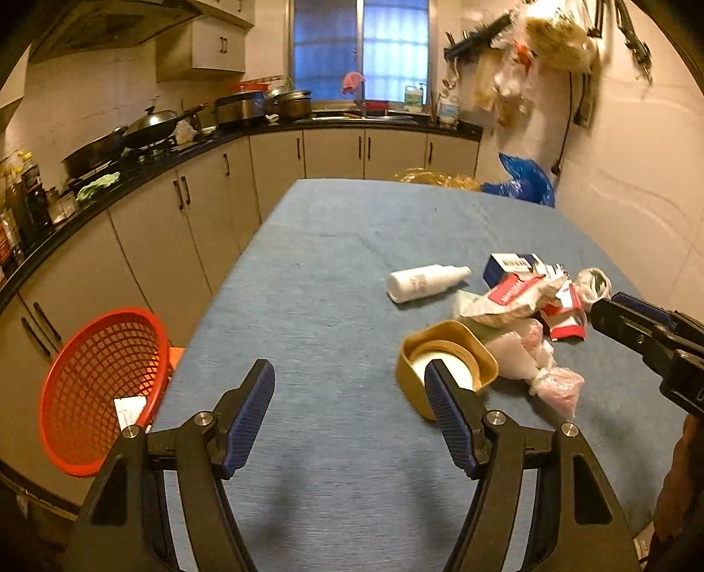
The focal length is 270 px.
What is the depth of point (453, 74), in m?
1.34
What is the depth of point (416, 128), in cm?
134.5
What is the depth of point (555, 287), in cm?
20.6
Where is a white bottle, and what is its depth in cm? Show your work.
Position in the image: (416, 283)
Edges: (425, 266), (432, 295)
Apparent span = √((432 − 425)² + (295 − 266)²) = 30 px
Physical span ≈ 2.9 cm
Depth = focal length × physical span / apparent span = 270 × 2.9 / 30 = 26.1 cm
